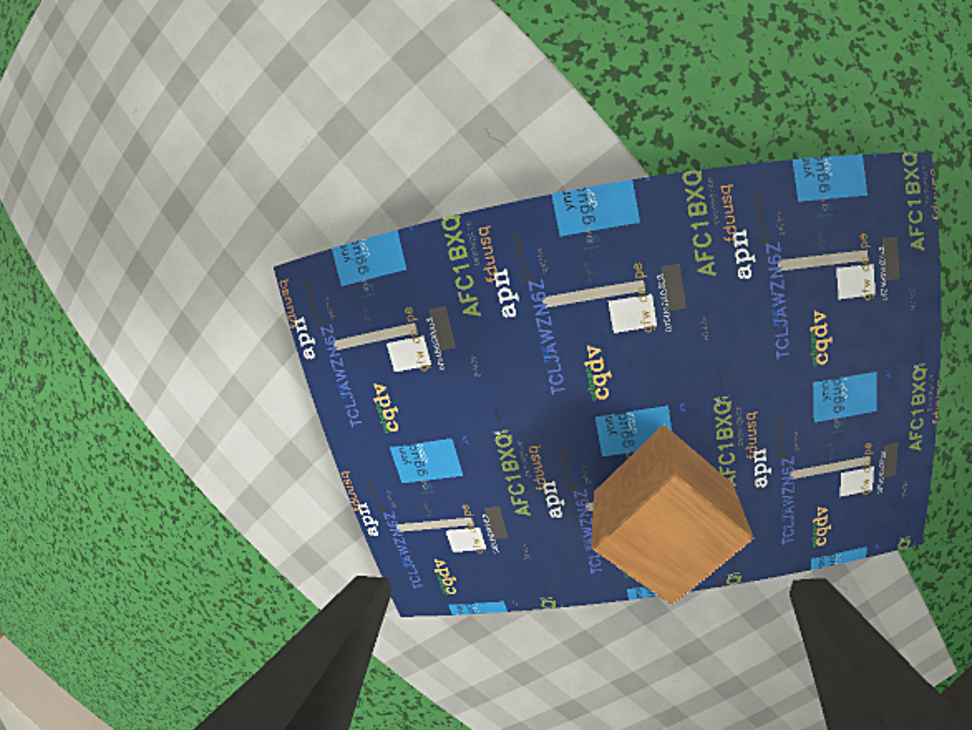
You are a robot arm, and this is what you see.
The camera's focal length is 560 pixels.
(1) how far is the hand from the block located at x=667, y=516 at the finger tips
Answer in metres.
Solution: 0.046 meters.
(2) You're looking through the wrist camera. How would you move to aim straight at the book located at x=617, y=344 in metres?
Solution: Right by 0.007 meters; up by 0.026 meters.
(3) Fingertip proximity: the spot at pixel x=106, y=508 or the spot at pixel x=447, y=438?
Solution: The spot at pixel x=447, y=438.
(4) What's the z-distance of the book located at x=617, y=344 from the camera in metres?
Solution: 0.153 meters.
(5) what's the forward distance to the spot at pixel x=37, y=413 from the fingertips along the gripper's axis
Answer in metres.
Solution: 0.094 meters.
